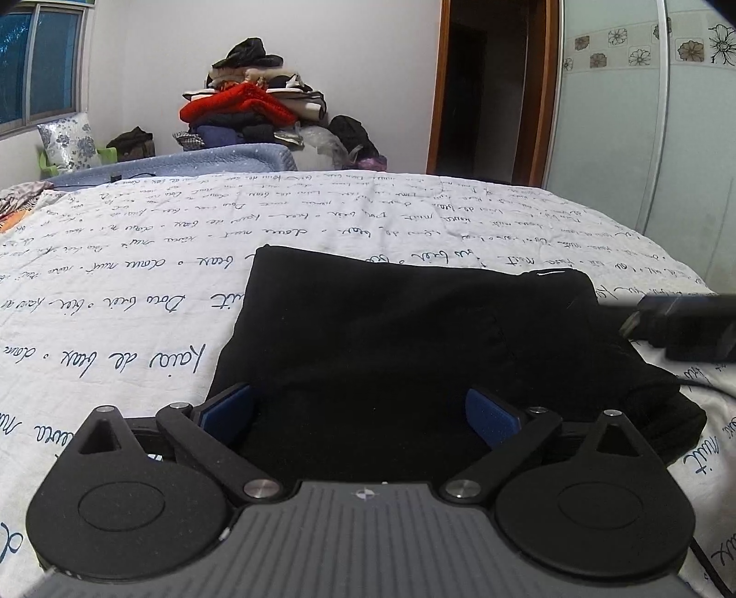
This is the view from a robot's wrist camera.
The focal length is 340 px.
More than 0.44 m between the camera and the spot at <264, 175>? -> Yes
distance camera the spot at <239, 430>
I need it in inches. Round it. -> 5 in
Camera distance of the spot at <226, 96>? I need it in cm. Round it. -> 148 cm
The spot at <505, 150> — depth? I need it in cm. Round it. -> 308 cm
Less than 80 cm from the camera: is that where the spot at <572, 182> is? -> No
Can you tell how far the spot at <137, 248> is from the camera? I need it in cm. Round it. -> 30 cm
